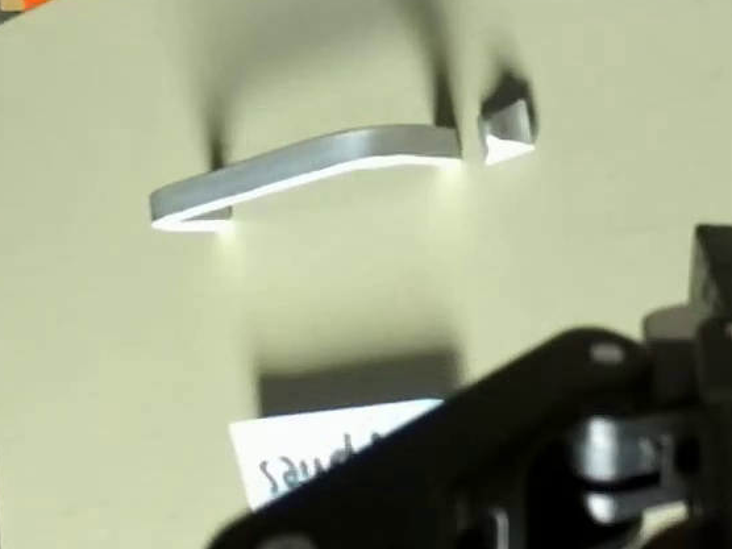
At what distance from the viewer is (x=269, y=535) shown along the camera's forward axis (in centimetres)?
9.3

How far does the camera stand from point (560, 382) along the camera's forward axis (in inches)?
4.41

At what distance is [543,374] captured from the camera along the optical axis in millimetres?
113

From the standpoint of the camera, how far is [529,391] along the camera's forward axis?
4.36 inches

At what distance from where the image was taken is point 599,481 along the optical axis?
0.12 meters

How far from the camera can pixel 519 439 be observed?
0.337ft

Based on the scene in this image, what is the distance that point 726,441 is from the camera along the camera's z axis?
0.304 feet

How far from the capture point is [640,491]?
0.12 m

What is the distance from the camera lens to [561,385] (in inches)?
4.38
